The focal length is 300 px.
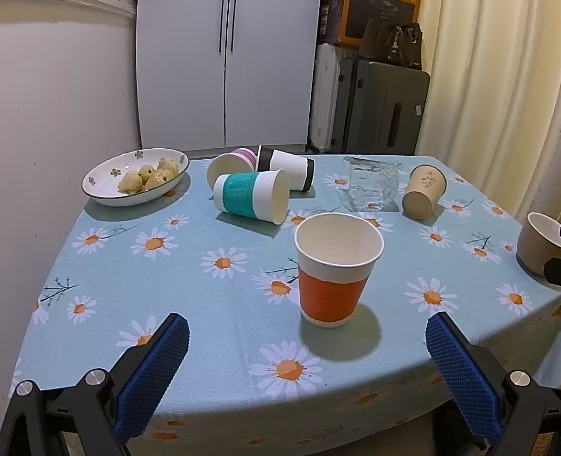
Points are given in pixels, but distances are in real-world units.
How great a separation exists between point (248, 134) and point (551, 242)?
160.0 cm

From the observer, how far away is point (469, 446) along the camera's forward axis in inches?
14.91

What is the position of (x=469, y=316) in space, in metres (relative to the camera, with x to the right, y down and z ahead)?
(0.210, 0.100, 0.274)

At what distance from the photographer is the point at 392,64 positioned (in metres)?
1.109

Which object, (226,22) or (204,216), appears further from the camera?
(226,22)

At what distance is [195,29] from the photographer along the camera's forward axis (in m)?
1.259

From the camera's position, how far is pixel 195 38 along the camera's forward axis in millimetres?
1288

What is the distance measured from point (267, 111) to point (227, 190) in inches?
53.82

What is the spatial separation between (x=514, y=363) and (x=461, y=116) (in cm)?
105.5

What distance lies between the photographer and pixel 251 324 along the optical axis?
0.272 metres

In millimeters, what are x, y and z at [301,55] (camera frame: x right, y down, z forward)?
(96, -965, 1456)

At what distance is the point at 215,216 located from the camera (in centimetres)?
42.2

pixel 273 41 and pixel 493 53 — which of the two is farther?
pixel 273 41

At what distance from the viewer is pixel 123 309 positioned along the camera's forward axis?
10.79 inches

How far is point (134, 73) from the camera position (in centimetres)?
135.6

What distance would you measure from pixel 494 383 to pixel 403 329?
228 millimetres

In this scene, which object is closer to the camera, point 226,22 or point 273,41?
point 226,22
